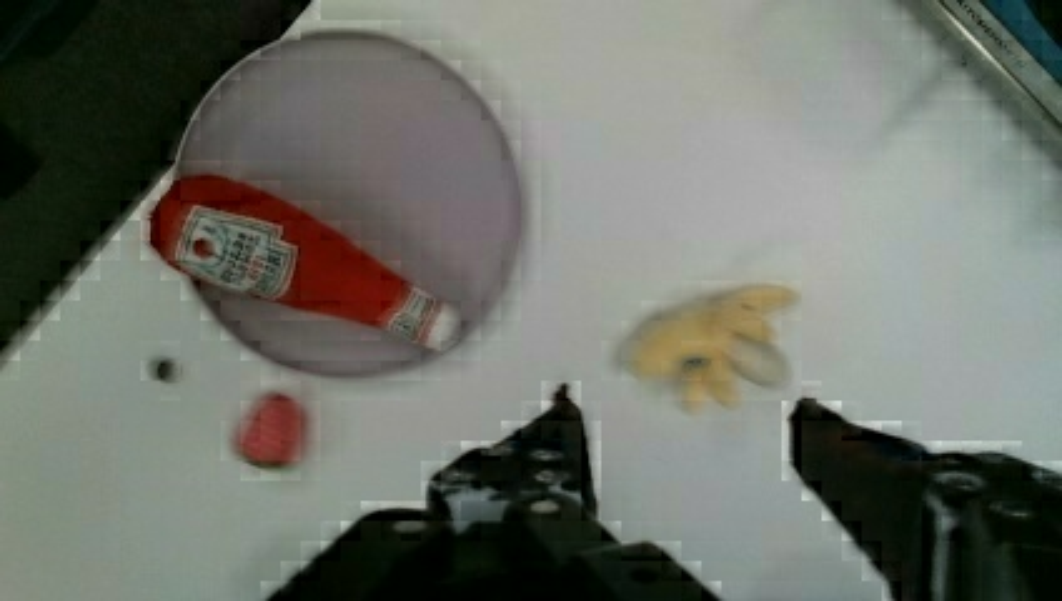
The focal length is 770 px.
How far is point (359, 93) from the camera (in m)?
0.57
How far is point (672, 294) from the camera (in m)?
0.57
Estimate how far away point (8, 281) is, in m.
1.29
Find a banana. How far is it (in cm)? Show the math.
Location: (710, 344)
Edge pixels: (698, 295), (728, 404)
Size in pixels = √((728 − 698)² + (404 − 295)²) = 113 px
Real size ≈ 8.3 cm
Distance = focal length × real size ÷ size in pixels = 770 × 8.3 ÷ 113 = 56.6 cm
